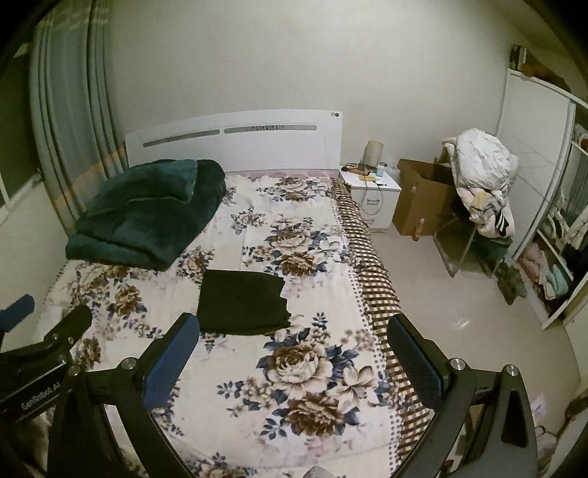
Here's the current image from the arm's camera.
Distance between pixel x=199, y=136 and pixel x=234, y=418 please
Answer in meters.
Around 1.693 meters, point to point.
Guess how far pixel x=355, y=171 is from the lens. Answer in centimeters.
Close to 162.1 centimeters.
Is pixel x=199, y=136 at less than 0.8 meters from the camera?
Nope.
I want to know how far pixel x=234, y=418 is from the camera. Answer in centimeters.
About 48.0 centimeters from the camera.
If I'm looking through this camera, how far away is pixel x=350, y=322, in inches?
The camera is 27.8 inches from pixel x=350, y=322.
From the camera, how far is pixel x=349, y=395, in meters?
Pixel x=349, y=395 sits about 0.533 meters away.
